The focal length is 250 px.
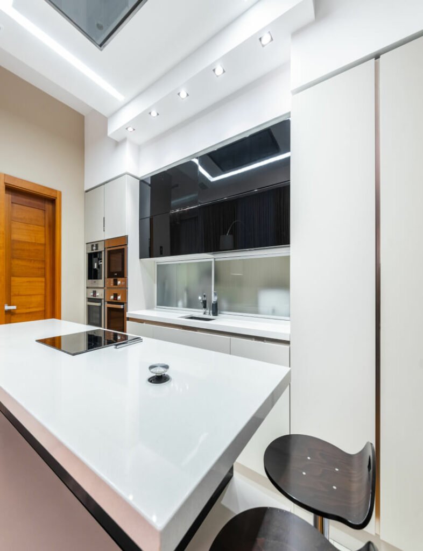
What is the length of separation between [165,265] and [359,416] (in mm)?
2523

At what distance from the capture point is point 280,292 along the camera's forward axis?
7.47 ft

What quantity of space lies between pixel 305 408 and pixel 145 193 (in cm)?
273

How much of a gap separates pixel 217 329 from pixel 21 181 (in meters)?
2.81

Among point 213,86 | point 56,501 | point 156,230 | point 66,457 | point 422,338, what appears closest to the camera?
point 66,457

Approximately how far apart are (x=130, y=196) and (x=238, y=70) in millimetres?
1700

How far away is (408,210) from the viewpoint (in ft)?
4.15

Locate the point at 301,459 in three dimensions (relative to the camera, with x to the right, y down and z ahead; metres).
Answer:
(0.32, 0.65, 0.87)

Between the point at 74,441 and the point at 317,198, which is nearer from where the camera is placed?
the point at 74,441

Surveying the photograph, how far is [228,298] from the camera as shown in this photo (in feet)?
8.64

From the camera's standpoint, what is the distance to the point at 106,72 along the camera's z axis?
220 centimetres

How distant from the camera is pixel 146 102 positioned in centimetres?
243

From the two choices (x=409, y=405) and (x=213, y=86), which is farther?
(x=213, y=86)

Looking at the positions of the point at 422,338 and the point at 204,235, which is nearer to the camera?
the point at 422,338

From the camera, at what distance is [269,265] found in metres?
2.36

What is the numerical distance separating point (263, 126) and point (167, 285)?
2052mm

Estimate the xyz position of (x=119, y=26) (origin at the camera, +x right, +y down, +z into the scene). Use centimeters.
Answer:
(-64, -174, 172)

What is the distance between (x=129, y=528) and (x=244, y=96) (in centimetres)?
270

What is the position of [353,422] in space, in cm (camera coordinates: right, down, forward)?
(79, 82, 137)

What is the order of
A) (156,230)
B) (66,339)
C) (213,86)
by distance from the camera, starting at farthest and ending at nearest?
1. (156,230)
2. (213,86)
3. (66,339)

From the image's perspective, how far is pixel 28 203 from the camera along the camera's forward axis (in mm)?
2969

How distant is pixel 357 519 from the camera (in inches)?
25.1

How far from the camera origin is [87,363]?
41.5 inches
